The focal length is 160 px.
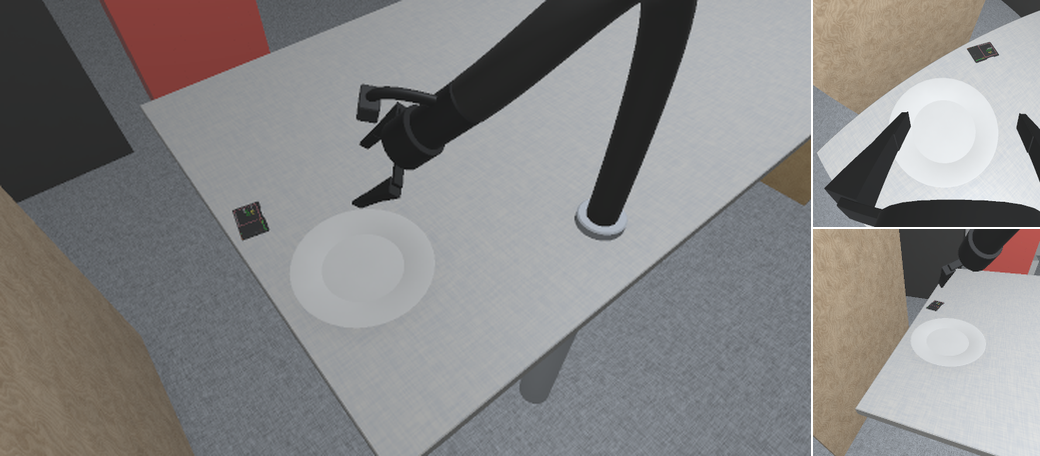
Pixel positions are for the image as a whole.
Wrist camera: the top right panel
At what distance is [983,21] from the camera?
1.413 metres

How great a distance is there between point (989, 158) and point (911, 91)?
9.35 inches

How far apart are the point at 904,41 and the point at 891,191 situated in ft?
2.353

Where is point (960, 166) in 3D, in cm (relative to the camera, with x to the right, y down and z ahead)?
(7.2, 11.8, 33.3)

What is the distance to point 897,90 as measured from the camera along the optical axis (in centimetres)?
38.6

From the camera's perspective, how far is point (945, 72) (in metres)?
0.397

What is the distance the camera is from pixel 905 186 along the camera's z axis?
1.093 ft

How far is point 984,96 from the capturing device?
0.364 meters

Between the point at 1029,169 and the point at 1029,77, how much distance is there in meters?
0.270

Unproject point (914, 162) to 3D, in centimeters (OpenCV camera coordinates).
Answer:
(-2.8, 10.5, 33.5)

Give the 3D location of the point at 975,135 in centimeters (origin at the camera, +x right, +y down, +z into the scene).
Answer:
(11.2, 5.2, 35.3)

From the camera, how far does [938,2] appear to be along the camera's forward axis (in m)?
0.644

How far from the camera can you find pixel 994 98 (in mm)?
379

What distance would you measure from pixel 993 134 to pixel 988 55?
0.228 m

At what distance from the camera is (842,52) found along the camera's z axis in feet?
1.896

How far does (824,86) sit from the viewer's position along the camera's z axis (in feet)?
2.145
